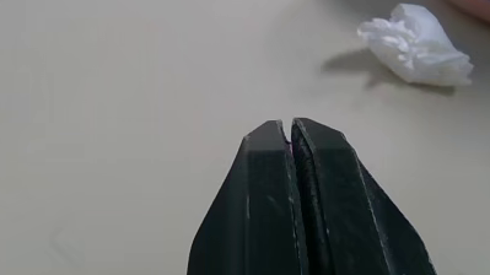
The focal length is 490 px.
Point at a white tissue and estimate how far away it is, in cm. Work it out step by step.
Location: (409, 42)
Edge pixels: (394, 71), (443, 30)
Apparent size = √((443 - 394)² + (71 - 30)²) = 64 px
Real size ≈ 3.7 cm
Depth = focal length · real size / apparent size = 490 · 3.7 / 64 = 28.3 cm
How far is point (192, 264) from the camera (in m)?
0.07
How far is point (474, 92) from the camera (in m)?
0.27
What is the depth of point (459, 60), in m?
0.27
